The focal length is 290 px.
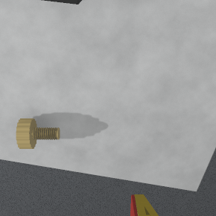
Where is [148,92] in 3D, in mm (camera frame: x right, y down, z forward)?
(63, -25, 448)

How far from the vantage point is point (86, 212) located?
148.2 cm

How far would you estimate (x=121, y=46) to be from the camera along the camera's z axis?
41.8cm

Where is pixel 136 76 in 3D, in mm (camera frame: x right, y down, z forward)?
(43, -47, 438)

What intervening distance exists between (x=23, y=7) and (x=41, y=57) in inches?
2.75

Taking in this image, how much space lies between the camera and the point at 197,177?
52.0 cm

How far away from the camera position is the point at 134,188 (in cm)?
141.0

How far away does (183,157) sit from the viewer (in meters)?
0.501

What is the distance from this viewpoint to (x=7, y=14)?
0.402 metres

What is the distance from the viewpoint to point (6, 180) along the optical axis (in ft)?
4.584

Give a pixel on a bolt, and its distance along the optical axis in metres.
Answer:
(33, 133), 0.448 metres

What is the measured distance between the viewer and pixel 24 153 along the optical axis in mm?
502
